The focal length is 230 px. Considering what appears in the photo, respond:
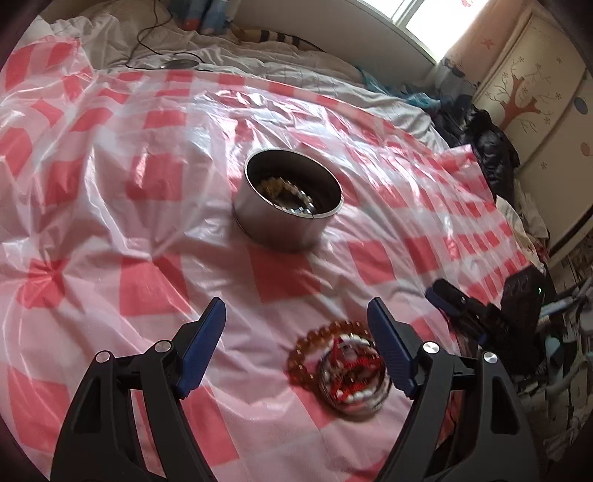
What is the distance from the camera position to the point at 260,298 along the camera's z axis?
175 mm

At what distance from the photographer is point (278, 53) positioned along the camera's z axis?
1.984ft

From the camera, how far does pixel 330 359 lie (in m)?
0.150

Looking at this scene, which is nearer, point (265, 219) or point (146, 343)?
point (146, 343)

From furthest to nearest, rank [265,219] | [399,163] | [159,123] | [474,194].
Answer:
[474,194] → [399,163] → [159,123] → [265,219]

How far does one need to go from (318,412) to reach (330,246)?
0.516ft

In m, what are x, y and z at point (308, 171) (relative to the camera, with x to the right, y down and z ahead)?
(0.016, -0.077, 0.243)

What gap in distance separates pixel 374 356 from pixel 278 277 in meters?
0.107

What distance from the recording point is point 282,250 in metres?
0.206

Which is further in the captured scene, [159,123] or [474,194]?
[474,194]

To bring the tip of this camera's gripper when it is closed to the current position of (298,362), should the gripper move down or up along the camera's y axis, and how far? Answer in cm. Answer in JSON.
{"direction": "down", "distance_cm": 5.4}

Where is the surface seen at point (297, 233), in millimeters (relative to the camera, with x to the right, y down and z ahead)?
(2, -7, 194)

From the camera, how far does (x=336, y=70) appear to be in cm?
76.5

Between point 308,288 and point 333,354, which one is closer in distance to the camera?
point 333,354

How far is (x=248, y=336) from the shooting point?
0.152m

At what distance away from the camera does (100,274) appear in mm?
124

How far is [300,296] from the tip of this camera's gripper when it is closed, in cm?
5.9

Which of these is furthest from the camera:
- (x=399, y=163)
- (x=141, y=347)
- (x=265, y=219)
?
(x=399, y=163)

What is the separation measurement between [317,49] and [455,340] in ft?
3.788

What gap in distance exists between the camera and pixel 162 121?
22.2 cm

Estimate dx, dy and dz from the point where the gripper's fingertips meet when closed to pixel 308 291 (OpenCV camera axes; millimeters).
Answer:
(12, 8, 62)

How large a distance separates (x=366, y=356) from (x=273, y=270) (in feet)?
0.354

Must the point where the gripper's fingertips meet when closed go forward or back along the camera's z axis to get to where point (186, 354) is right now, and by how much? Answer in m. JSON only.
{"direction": "back", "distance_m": 0.061}

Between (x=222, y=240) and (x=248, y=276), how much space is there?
0.037 meters

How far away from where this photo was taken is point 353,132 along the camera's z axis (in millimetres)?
474

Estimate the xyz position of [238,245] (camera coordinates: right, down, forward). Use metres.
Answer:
(-0.047, 0.003, 0.190)

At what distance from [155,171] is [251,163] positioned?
96mm
